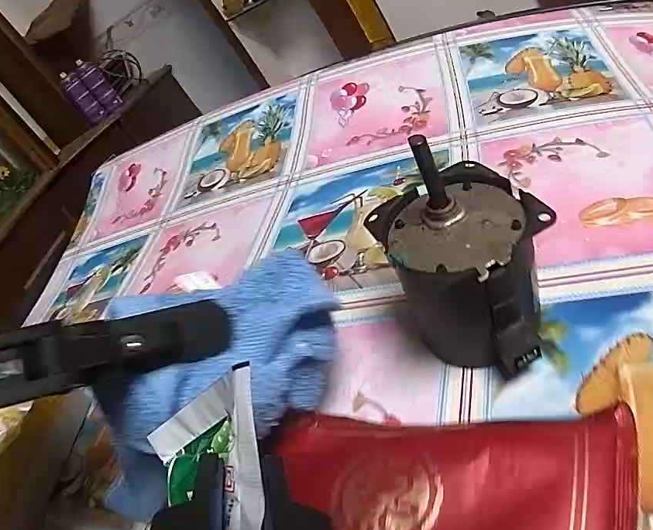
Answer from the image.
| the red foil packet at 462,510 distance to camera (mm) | 128 |
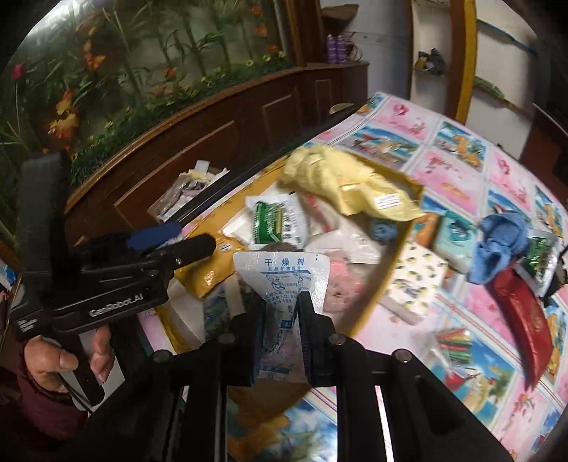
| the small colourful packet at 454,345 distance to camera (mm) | 135 |
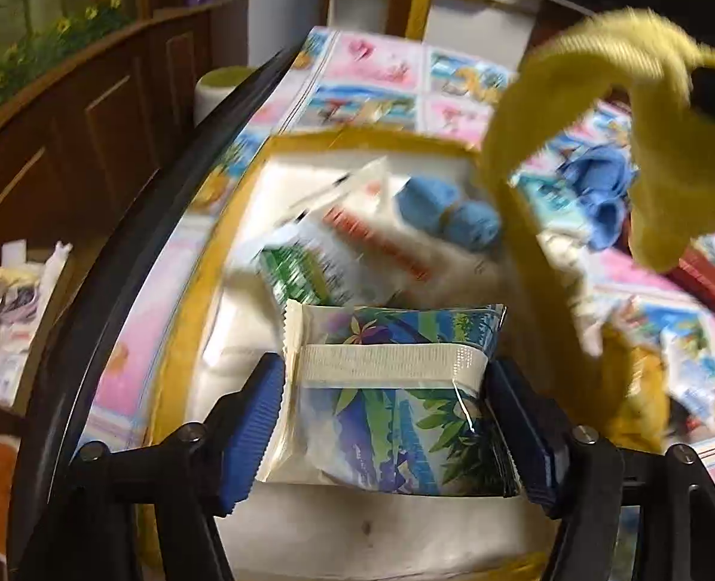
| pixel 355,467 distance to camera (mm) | 96 |
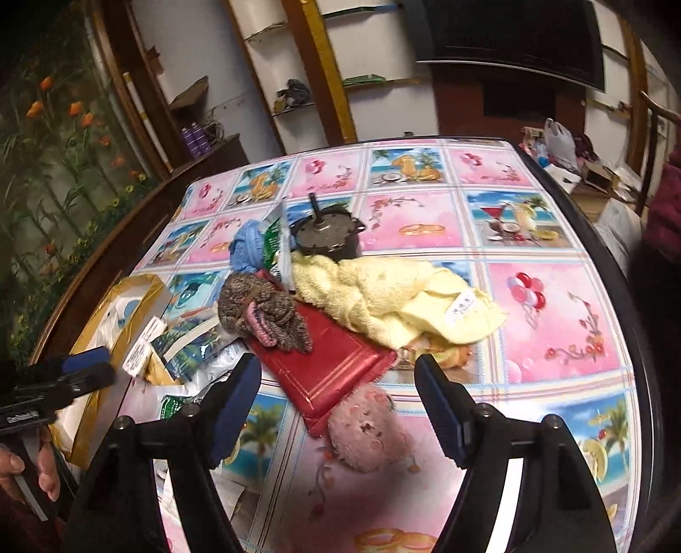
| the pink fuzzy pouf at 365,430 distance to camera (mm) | 137 |
